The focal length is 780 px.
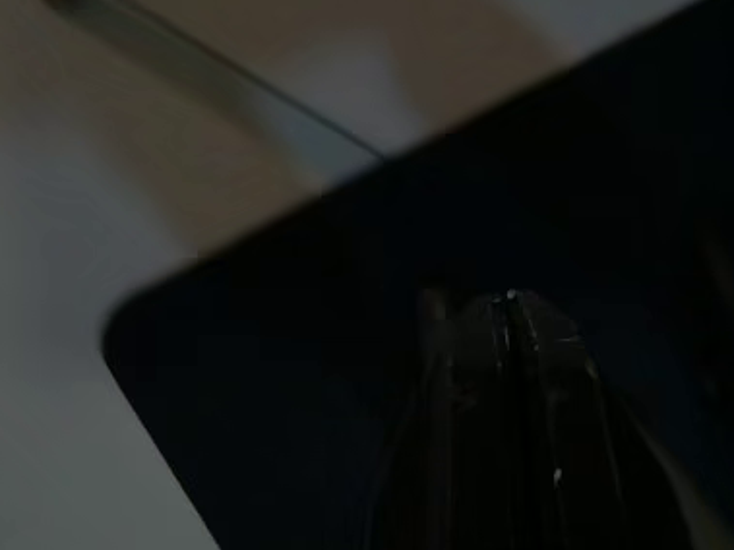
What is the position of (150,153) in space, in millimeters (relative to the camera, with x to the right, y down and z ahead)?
(-173, -99, 639)

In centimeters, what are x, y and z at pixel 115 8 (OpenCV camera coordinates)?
(-20.0, -21.3, 62.5)

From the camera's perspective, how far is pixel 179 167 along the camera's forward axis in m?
0.641

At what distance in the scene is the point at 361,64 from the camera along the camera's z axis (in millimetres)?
644

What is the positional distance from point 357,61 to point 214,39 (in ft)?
0.387

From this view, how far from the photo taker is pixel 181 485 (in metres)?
0.662

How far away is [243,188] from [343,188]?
0.082m

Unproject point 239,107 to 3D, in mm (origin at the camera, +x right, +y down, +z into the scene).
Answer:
(-103, -138, 639)

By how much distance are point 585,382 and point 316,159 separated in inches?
22.85

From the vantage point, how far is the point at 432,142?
0.648m

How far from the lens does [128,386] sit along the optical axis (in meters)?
0.655

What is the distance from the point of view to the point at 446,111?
25.46 inches

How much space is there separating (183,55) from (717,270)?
484 mm

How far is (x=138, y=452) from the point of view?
0.659 metres

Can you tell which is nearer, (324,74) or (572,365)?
(572,365)

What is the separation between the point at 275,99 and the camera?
640 millimetres

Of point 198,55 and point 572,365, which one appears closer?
point 572,365

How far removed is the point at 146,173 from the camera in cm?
64.1

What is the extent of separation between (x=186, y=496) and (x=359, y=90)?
1.196ft

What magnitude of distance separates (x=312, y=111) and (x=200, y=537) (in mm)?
364
